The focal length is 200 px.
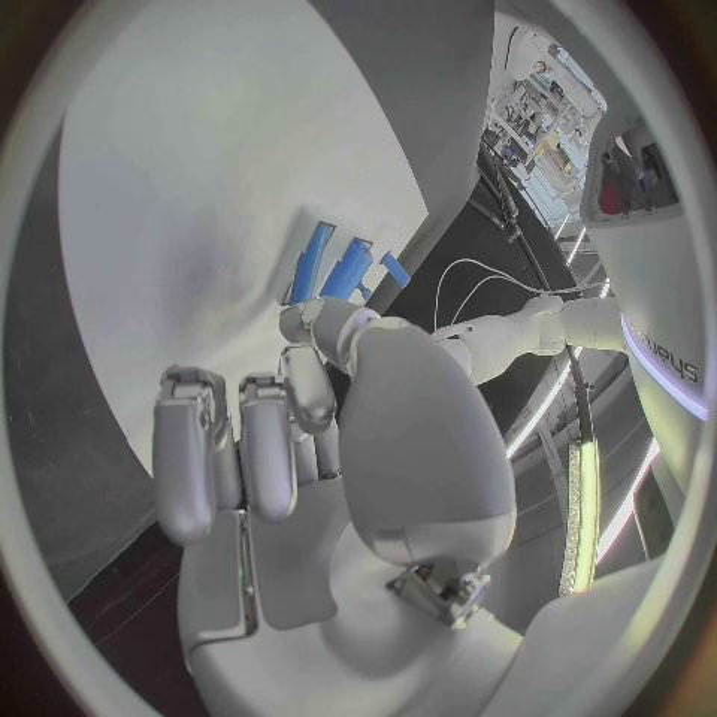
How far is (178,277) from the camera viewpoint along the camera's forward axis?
0.066m

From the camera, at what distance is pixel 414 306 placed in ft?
2.445

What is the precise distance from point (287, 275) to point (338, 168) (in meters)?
0.062

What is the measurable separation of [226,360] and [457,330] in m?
0.402

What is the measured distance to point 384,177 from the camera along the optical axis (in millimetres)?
137

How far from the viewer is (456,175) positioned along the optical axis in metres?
0.268

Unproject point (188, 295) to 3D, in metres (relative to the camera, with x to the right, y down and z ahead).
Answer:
(-0.079, -0.024, 0.077)

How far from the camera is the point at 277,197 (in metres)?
0.084

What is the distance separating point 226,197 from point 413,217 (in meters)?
0.263

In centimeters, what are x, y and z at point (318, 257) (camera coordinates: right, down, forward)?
(-2.1, -5.1, 12.2)

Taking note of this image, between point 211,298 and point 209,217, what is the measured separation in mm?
39

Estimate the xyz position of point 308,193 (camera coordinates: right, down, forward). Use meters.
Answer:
(-0.024, -0.073, 0.097)

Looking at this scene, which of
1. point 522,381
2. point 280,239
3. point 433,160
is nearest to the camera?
point 280,239

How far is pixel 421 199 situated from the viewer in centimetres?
23.4

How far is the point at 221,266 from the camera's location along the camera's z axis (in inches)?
3.34

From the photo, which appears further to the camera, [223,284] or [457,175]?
[457,175]

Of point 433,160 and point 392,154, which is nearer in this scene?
point 392,154

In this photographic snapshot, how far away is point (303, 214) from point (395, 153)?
8.8cm

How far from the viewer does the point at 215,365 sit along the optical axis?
132 mm

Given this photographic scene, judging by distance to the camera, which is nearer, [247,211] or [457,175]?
[247,211]

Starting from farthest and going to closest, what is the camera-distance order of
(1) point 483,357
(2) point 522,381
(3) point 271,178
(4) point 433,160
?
(2) point 522,381 > (1) point 483,357 > (4) point 433,160 > (3) point 271,178

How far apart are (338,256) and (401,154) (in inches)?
3.50

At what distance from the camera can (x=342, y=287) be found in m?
0.156
